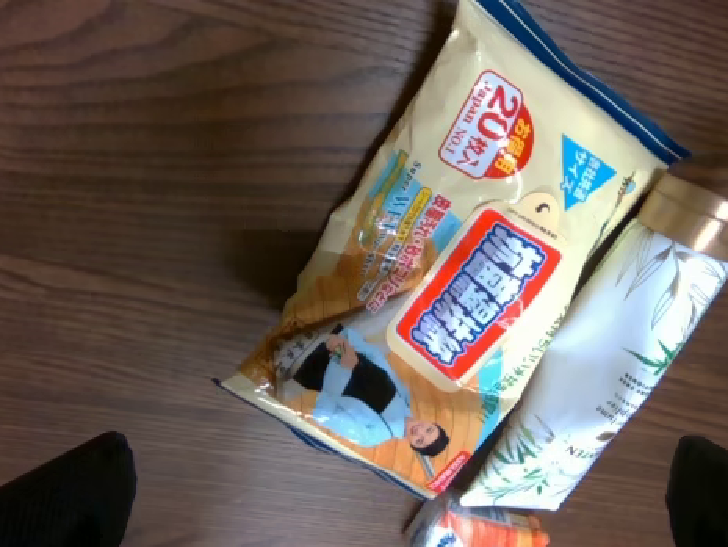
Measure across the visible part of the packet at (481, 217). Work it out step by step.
Actual size ≈ 19.6 cm
Endpoints: (331, 450), (577, 70)
Size in pixels = √((577 - 331)² + (450 - 70)²) = 453 px
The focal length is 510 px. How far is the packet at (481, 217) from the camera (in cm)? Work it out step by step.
Distance from the camera = focal length × actual size / size in pixels = 510 × 19.6 / 453 = 22.1 cm
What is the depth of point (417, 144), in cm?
20.8
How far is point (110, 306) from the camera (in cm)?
25.4
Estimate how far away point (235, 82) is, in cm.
22.4
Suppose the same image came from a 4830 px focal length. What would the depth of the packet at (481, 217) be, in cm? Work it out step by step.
Distance from the camera = focal length × actual size / size in pixels = 4830 × 19.6 / 453 = 209.0 cm
